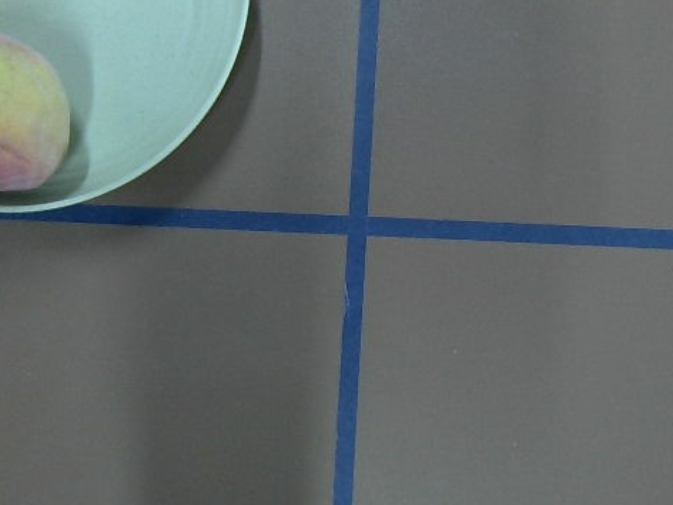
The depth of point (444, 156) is 35.5 centimeters.
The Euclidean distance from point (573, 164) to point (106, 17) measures 26.5 centimeters.
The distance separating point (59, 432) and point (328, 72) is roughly 24.2 centimeters.
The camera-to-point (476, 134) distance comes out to 35.4 centimeters.
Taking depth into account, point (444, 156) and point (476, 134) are 2.1 centimeters apart.
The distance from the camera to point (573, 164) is 35.0 centimeters.
